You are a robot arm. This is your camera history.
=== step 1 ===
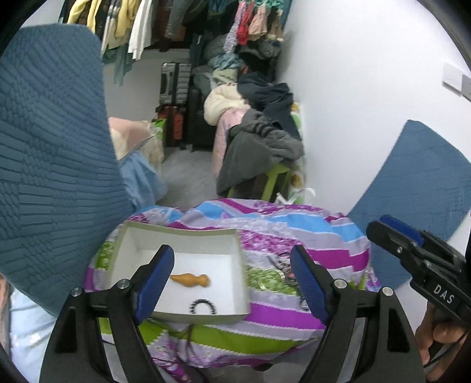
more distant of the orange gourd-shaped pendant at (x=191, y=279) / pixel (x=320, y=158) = pixel (x=320, y=158)
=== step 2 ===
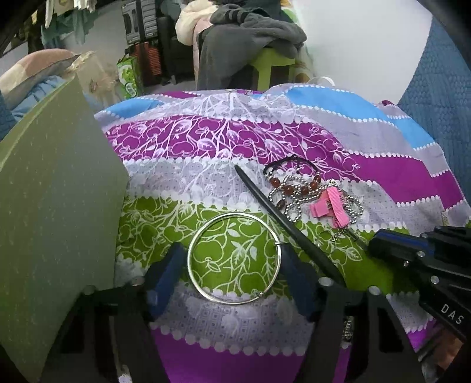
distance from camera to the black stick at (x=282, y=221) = 13.1 centimetres
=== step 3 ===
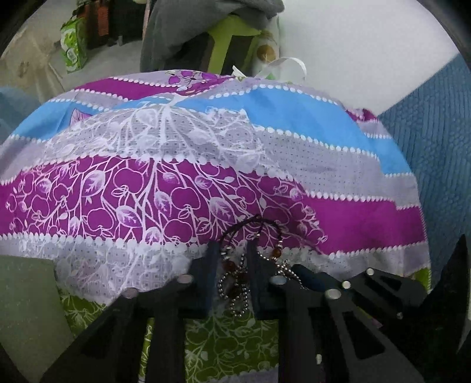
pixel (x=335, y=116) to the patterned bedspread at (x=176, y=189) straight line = 19.2 centimetres
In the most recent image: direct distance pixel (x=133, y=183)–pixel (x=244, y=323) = 12.9 centimetres
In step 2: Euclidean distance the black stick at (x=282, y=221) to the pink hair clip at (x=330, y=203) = 4.7 centimetres
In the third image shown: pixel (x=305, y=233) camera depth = 13.5 centimetres
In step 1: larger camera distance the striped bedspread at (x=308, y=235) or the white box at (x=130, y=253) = the striped bedspread
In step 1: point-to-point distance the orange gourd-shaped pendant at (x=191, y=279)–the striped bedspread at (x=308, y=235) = 36.9 centimetres
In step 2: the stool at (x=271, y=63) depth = 45.6 centimetres
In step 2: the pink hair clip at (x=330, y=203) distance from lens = 13.6 centimetres
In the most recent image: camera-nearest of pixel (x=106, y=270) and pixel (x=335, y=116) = pixel (x=106, y=270)
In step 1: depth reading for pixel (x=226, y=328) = 29.8 centimetres
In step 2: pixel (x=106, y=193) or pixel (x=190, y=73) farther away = pixel (x=190, y=73)
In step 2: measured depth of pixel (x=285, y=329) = 9.0 centimetres
